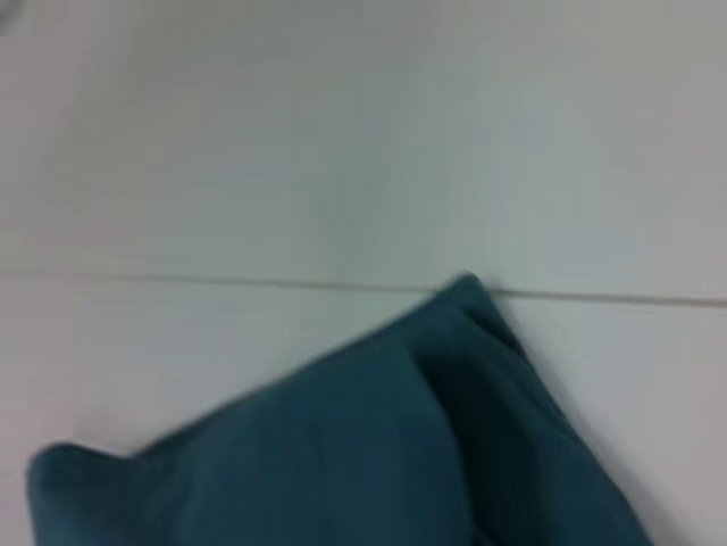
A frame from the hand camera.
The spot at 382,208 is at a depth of 45 centimeters.
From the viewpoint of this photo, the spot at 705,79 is 42 centimeters away.
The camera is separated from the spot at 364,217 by 46 centimeters.
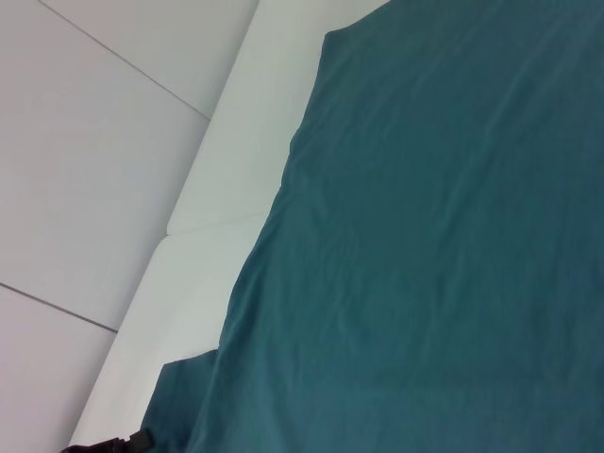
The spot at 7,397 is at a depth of 75 centimeters.
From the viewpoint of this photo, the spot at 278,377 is 50 centimeters away.
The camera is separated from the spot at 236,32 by 103 centimeters.
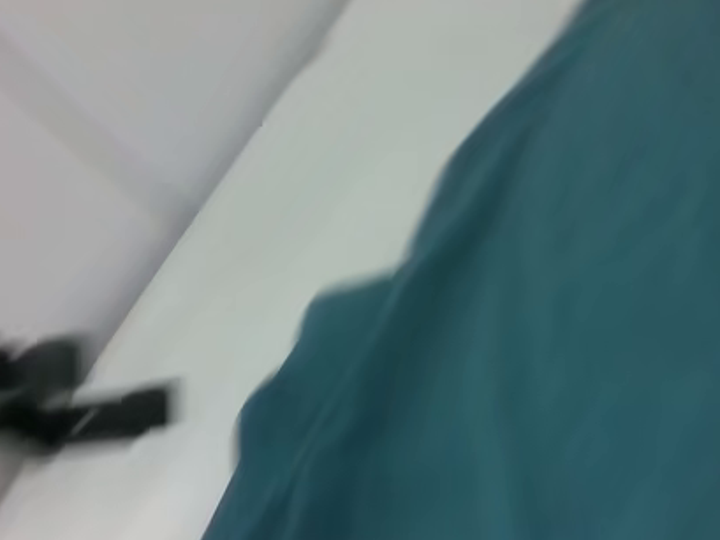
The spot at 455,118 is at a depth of 64 centimeters.
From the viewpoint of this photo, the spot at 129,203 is 82 centimeters away.
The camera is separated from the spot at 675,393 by 40 centimeters.
